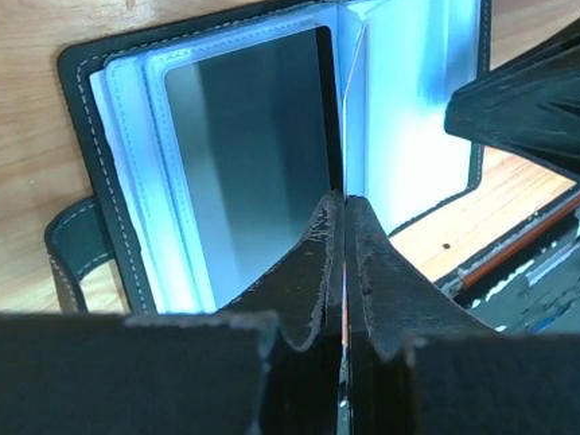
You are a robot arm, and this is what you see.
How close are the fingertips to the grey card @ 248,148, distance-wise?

4.4 centimetres away.

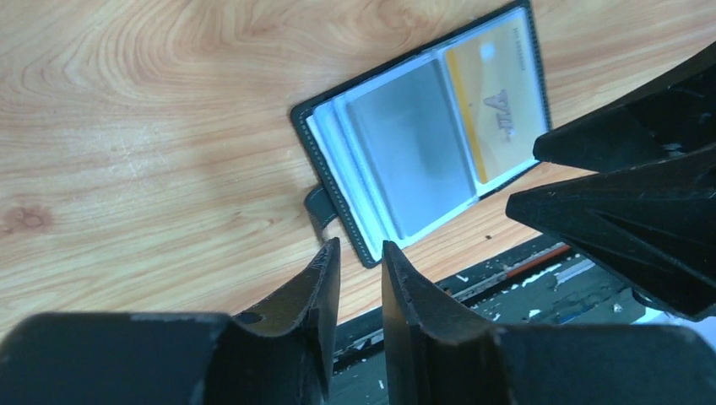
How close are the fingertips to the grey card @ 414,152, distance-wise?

7.7 centimetres away.

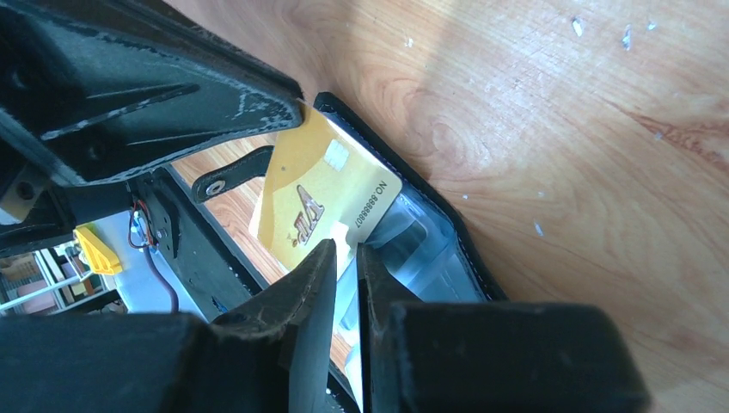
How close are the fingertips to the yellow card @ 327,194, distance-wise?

2.3 centimetres away.

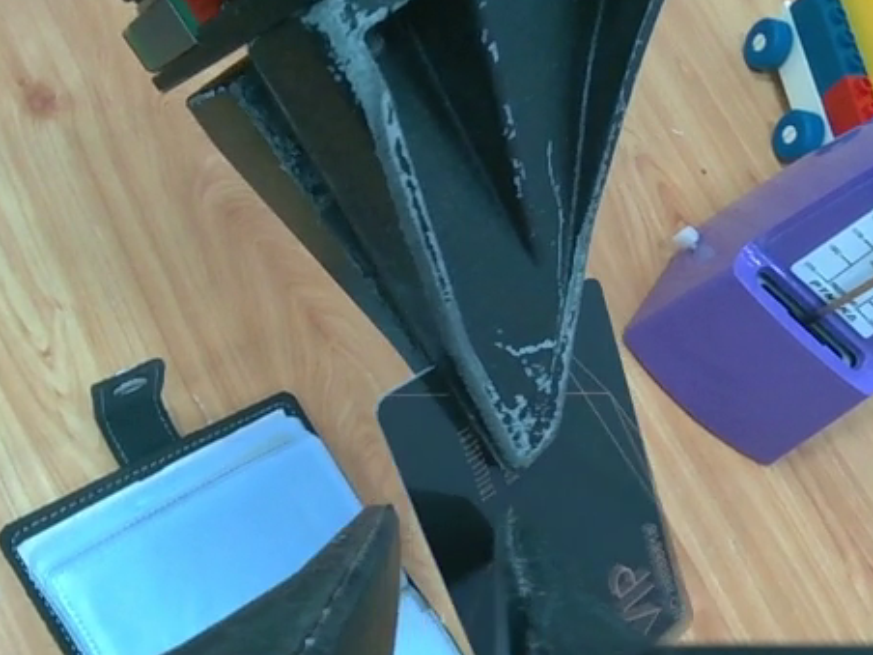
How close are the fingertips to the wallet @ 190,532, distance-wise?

13.9 centimetres away.

